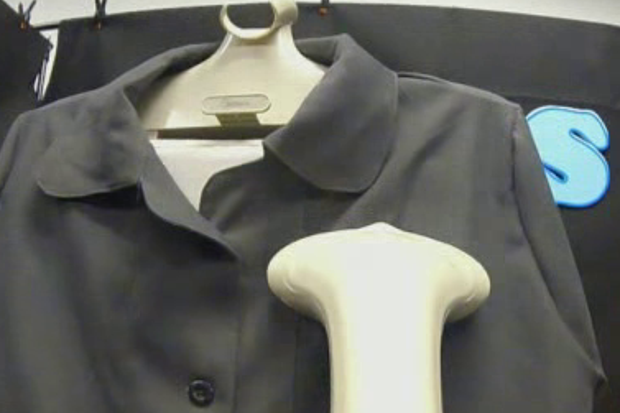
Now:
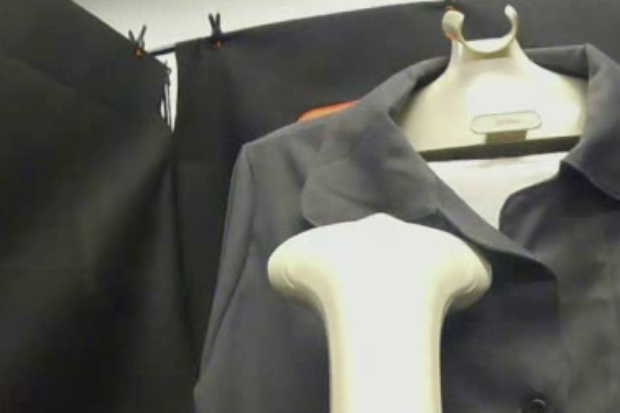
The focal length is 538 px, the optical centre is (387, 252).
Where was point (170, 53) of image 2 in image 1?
[53, 29]
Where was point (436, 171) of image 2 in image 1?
[157, 148]
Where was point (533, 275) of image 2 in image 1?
[214, 255]
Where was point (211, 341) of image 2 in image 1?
out of view
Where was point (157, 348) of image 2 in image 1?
out of view
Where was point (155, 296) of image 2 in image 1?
out of view
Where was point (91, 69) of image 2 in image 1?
out of view
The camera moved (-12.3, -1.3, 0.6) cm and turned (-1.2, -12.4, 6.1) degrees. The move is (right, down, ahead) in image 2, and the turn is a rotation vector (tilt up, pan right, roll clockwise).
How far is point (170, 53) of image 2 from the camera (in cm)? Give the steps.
Same point in image 1: (53, 29)
Lens distortion: too large to triangulate
Depth ≈ 131.5 cm
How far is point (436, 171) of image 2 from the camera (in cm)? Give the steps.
Same point in image 1: (157, 148)
Lens distortion: too large to triangulate
Depth ≈ 36.3 cm
